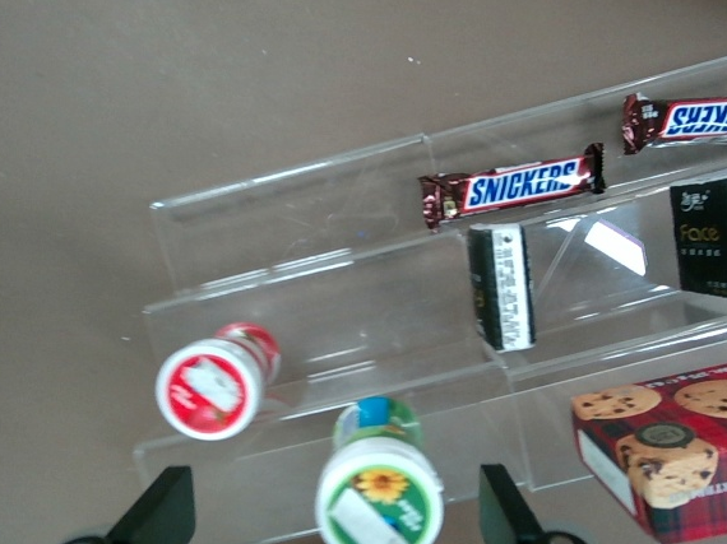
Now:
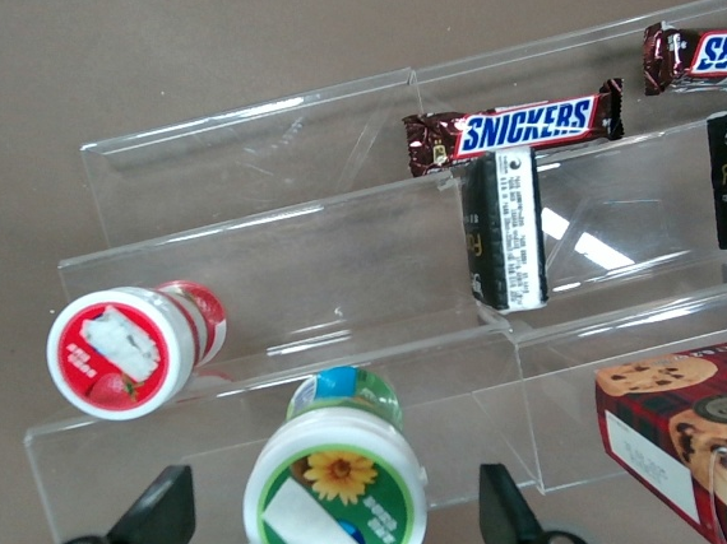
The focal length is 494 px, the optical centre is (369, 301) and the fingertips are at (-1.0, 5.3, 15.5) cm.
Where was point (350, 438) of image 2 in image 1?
[388, 461]
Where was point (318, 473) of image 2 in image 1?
[367, 484]
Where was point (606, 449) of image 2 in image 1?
[580, 458]
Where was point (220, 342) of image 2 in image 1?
[276, 371]
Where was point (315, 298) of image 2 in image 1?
[350, 334]
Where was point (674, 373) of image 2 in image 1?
[628, 403]
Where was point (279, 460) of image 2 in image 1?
[341, 476]
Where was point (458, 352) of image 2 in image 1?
[465, 383]
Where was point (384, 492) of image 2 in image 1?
[412, 497]
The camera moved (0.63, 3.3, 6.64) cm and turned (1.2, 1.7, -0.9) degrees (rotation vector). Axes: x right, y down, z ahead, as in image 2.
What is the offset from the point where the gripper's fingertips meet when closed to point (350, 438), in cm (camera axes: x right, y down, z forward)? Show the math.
In image 1: (388, 461)
Lens distortion: small
With the camera's turn undone = (388, 461) rotated by (-1.2, -1.7, 0.9) degrees = (371, 473)
Shift in y = 473 - 438 = 35 px
Pixels from centre = 473 - 301 = 172 px
Depth = (focal length × move down - pixels from centre × move ahead) / shift = (494 × 3.3 - 172 × 6.64) / 35 = (1630.2 - 1142.08) / 35 = 488.12 / 35 = 13.9 cm
Right of the camera = (x - centre x) × depth / focal length = (350 - 369) × 13.9 / 494 = -0.5 cm
Down from the camera = (y - centre y) × depth / focal length = (438 - 301) × 13.9 / 494 = 3.9 cm
From the fingertips = (right, down, depth) - fingertips = (-0.5, 3.9, 13.9) - (-1.0, 5.3, 15.5) = (0.5, -1.4, -1.6) cm
Is that point where the fingertips would close? maybe
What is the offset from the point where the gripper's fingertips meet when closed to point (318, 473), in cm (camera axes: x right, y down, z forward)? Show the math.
In image 1: (367, 484)
Lens distortion: small
With the camera's turn undone = (367, 484) rotated by (-1.2, -1.7, 0.9) degrees = (349, 496)
Shift in x = 349 - 318 = 31 px
Pixels from centre = 349 - 369 = -20 px
Depth = (focal length × move right - pixels from centre × move ahead) / shift = (494 × 0.63 - (-20) × 6.64) / 31 = (311.22 - (-132.8)) / 31 = 444.02 / 31 = 14.3 cm
Right of the camera = (x - centre x) × depth / focal length = (318 - 369) × 14.3 / 494 = -1.5 cm
Down from the camera = (y - centre y) × depth / focal length = (473 - 301) × 14.3 / 494 = 5.0 cm
From the fingertips = (right, down, depth) - fingertips = (-1.5, 5.0, 14.3) - (-1.0, 5.3, 15.5) = (-0.5, -0.3, -1.2) cm
Is that point where the fingertips would close? yes
